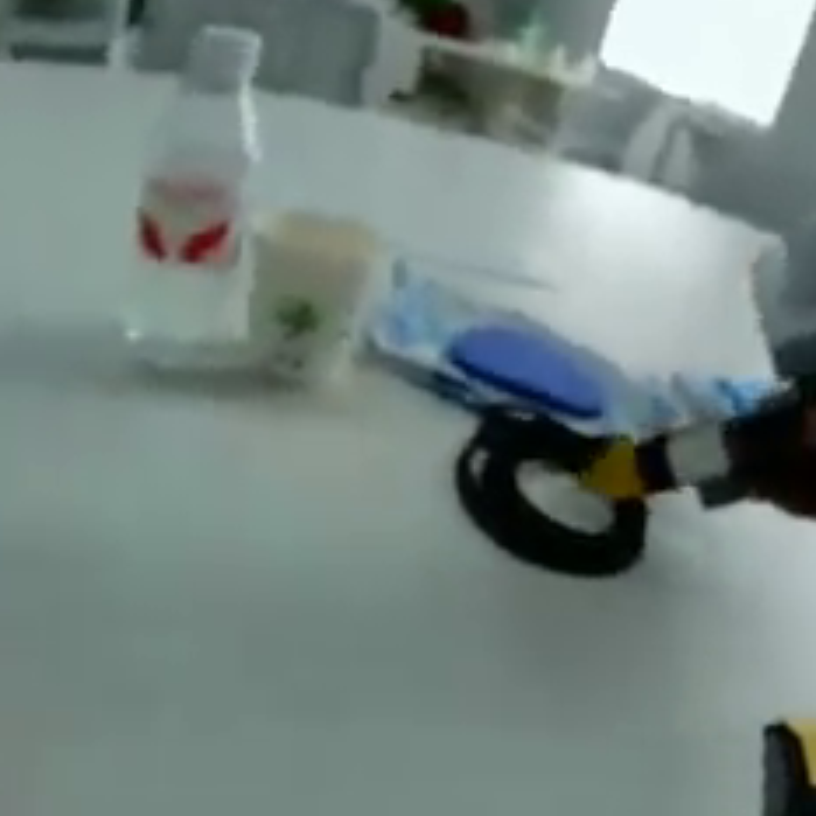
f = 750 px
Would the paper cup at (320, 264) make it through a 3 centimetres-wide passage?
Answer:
nope
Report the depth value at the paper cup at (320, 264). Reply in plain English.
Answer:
I'd say 35.7 centimetres.
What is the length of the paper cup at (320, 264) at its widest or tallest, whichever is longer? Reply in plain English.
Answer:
It's about 9.3 centimetres long.
